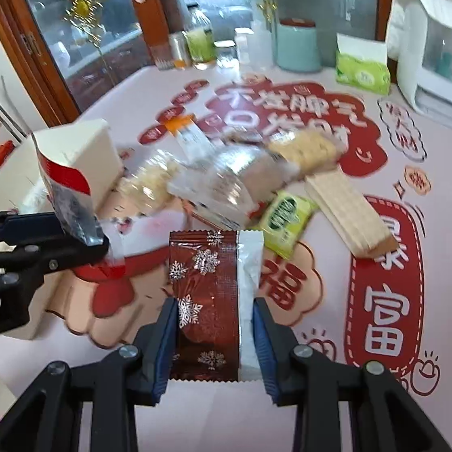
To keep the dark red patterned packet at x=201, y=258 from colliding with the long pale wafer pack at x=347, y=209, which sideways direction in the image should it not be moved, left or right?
Right.
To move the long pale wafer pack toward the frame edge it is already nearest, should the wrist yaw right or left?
Left.
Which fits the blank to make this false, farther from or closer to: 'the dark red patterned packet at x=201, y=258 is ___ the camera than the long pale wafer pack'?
Farther from.
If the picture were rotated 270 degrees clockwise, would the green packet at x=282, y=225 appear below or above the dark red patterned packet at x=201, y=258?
Above.
